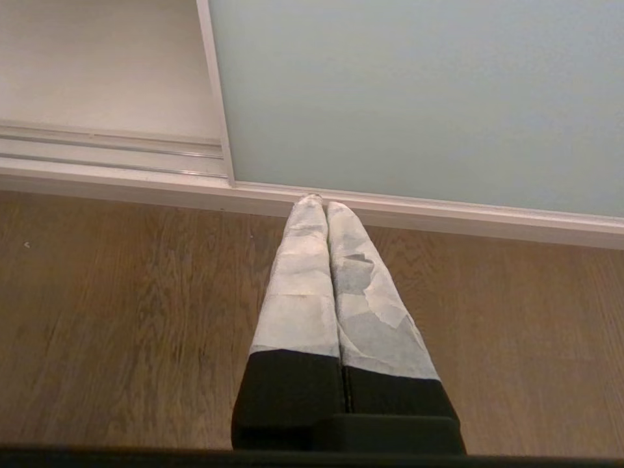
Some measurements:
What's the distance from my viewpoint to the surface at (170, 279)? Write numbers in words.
Seven hundred thirty-three millimetres.
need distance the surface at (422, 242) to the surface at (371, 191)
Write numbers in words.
One hundred sixty-six millimetres.
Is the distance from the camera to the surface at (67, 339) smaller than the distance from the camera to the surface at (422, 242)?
Yes.
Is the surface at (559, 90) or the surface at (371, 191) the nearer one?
The surface at (559, 90).
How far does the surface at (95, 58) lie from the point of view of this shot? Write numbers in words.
Eight hundred thirty-nine millimetres.
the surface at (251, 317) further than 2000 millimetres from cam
No.
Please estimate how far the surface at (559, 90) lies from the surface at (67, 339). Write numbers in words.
Seven hundred ninety-nine millimetres.
